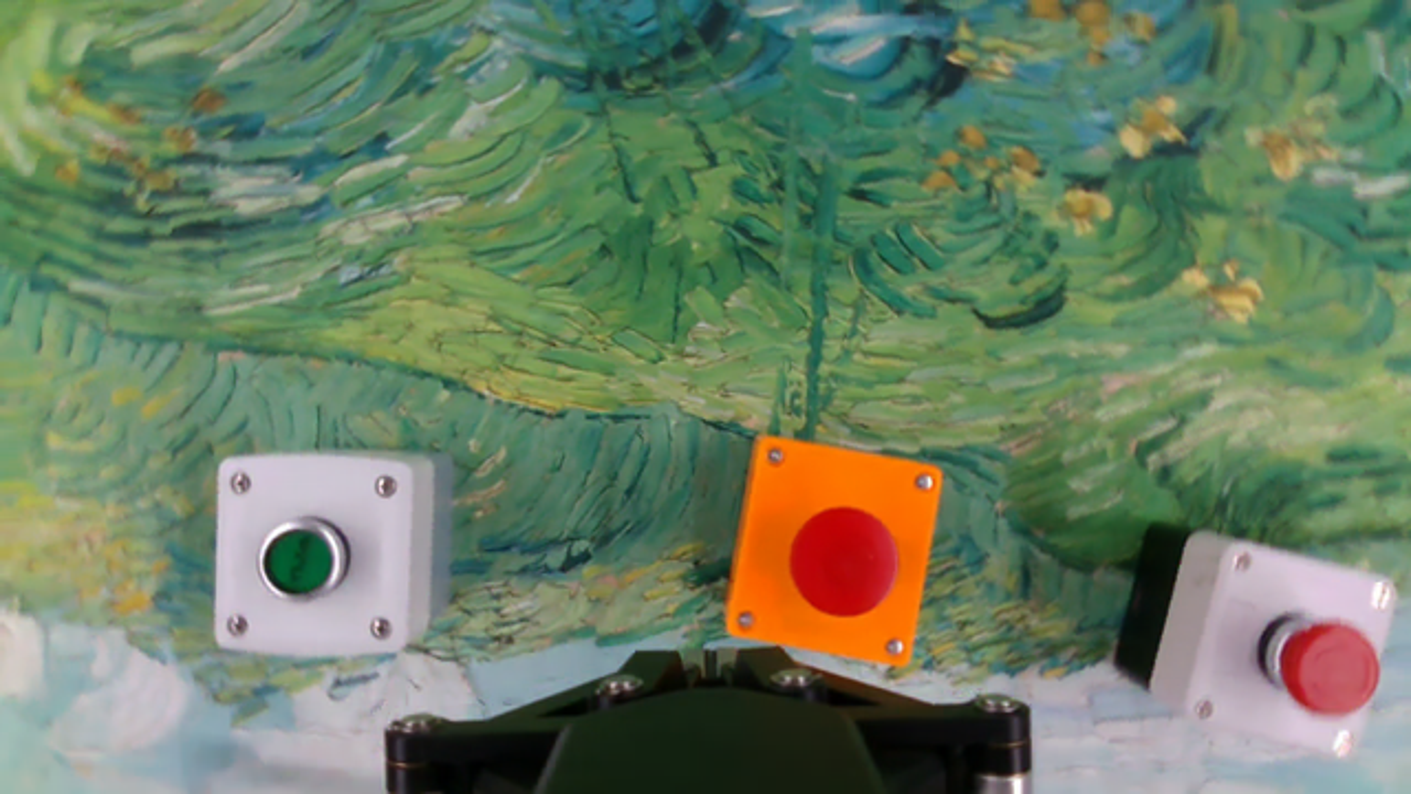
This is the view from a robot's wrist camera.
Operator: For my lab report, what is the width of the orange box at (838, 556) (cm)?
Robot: 7.3 centimetres
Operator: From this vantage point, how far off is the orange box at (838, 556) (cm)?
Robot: 36.2 centimetres
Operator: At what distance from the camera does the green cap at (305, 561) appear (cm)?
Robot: 36.0 centimetres
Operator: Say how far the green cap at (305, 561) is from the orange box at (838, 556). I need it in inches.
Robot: 7.6 inches
